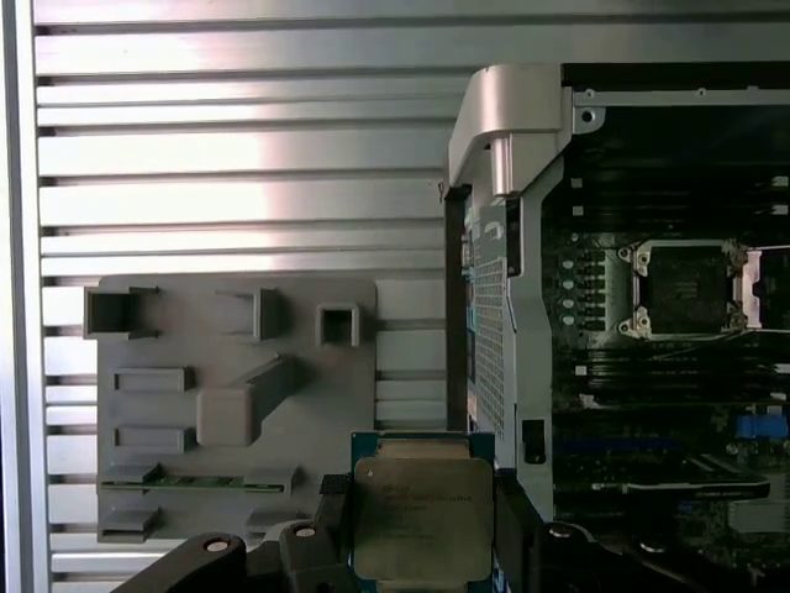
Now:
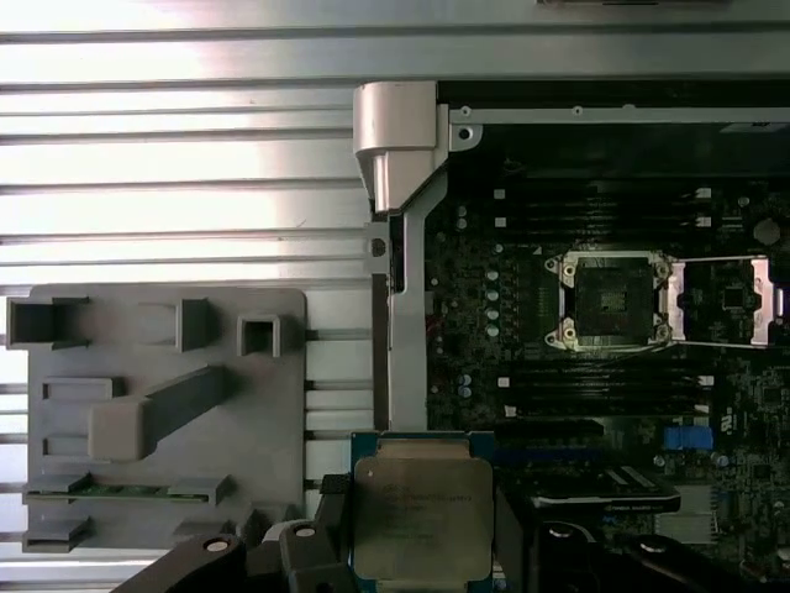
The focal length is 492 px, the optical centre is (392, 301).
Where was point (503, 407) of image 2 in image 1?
[577, 395]
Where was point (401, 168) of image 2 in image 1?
[524, 151]
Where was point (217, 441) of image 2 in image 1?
[288, 432]
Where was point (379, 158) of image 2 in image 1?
[499, 141]
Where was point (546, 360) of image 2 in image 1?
[620, 348]
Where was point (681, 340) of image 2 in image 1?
[758, 328]
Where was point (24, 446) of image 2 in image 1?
[93, 437]
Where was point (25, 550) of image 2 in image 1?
[100, 540]
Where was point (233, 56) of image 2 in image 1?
[302, 45]
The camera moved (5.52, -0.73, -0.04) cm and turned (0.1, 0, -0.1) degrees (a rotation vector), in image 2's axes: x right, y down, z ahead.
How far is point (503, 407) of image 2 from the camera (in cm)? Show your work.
Match in image 1: (577, 395)
Lens distortion: small
With the camera's turn undone = (577, 395) rotated by (-0.1, 0, 0.1) degrees = (577, 396)
Disparity in x = 577 - 503 = 74 px
Pixels from centre = 577 - 392 = 185 px
Depth = (focal length · move right - pixels from centre · move ahead) / disparity = (492 · 5.52 - 185 · (-0.04)) / 74 = (2715.84 - (-7.4)) / 74 = 2723.24 / 74 = 36.8 cm
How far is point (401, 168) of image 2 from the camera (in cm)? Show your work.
Match in image 1: (524, 151)
Lens distortion: small
With the camera's turn undone = (524, 151) rotated by (-0.1, 0, 0.1) degrees = (524, 152)
Disparity in x = 524 - 401 = 123 px
Pixels from centre = 524 - 392 = 132 px
Depth = (focal length · move right - pixels from centre · move ahead) / disparity = (492 · 5.52 - 132 · (-0.04)) / 123 = (2715.84 - (-5.28)) / 123 = 2721.12 / 123 = 22.1 cm
